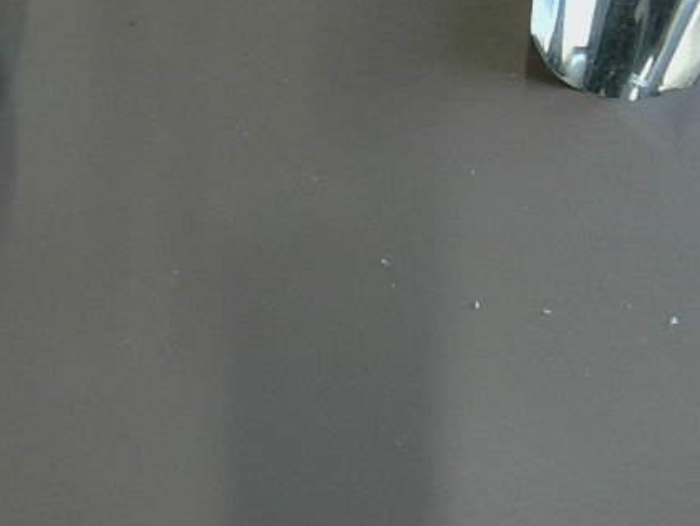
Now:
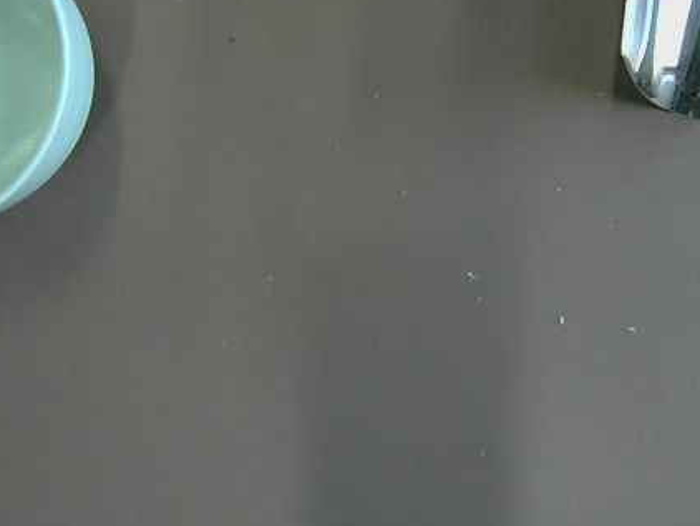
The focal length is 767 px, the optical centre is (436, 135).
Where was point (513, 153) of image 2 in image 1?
[426, 135]
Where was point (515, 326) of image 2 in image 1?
[429, 311]
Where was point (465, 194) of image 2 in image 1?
[377, 179]
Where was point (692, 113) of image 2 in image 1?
[604, 92]
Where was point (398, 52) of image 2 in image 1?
[307, 33]
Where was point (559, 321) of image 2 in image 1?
[474, 305]
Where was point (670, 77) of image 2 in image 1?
[581, 56]
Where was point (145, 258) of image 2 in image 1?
[42, 252]
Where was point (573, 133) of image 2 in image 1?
[486, 114]
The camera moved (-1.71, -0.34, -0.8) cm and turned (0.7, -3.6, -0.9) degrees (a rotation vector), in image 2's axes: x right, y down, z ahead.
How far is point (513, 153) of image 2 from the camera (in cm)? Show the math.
Same point in image 1: (426, 135)
Lens distortion: small
Without the rotation = (426, 135) rotated by (-0.7, 3.6, 0.9) degrees = (474, 145)
Disparity in x = 474 − 513 = -39 px
Pixels from centre = 474 − 436 = 38 px
Depth = (focal length × move right − pixels from centre × move ahead) ÷ disparity = (767 × (-1.71) − 38 × (-0.8)) ÷ (-39) = (-1311.57 − (-30.4)) ÷ (-39) = -1281.17 ÷ (-39) = 32.9 cm
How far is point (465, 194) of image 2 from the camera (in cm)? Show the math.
Same point in image 1: (377, 179)
Lens distortion: small
Without the rotation = (377, 179) rotated by (-0.7, 3.6, 0.9) degrees = (425, 188)
Disparity in x = 425 − 465 = -40 px
Pixels from centre = 425 − 436 = -11 px
Depth = (focal length × move right − pixels from centre × move ahead) ÷ disparity = (767 × (-1.71) − (-11) × (-0.8)) ÷ (-40) = (-1311.57 − 8.8) ÷ (-40) = -1320.37 ÷ (-40) = 33.0 cm
